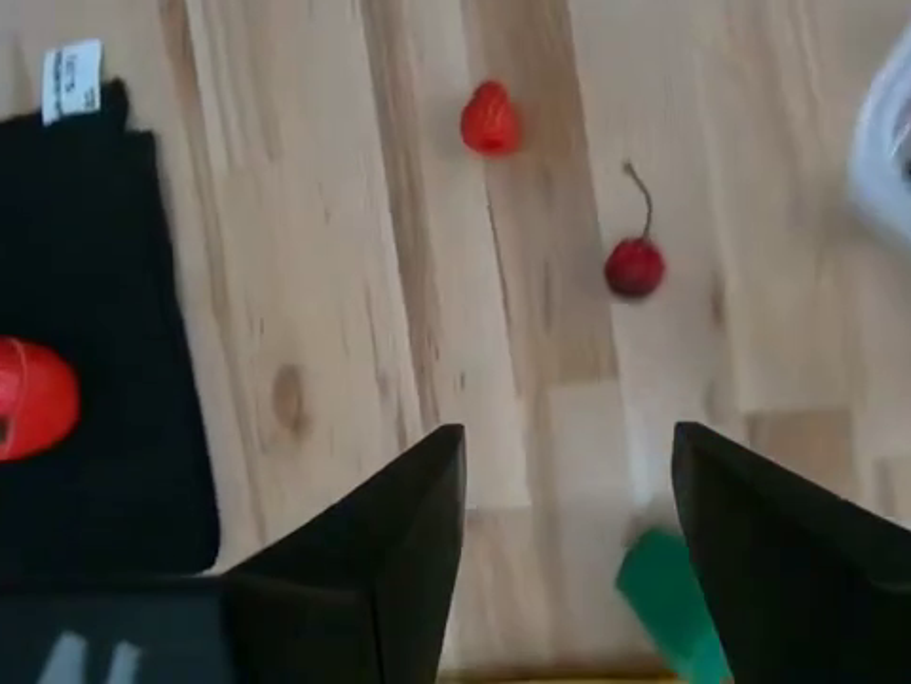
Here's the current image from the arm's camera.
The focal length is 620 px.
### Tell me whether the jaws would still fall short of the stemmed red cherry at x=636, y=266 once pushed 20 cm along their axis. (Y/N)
N

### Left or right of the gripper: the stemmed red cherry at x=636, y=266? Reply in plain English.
The answer is right.

